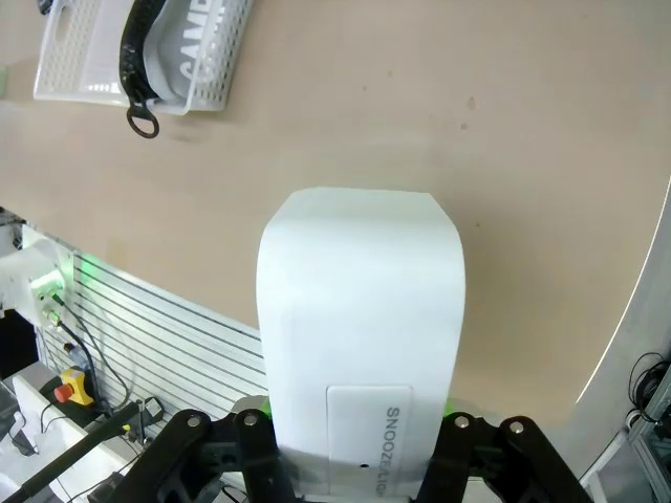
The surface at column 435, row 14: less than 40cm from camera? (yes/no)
yes

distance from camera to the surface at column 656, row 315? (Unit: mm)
1015

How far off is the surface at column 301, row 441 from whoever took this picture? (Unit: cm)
9.3

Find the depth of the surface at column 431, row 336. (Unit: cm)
8.3

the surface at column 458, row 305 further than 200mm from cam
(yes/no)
no

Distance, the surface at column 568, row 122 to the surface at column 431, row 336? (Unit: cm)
31.1

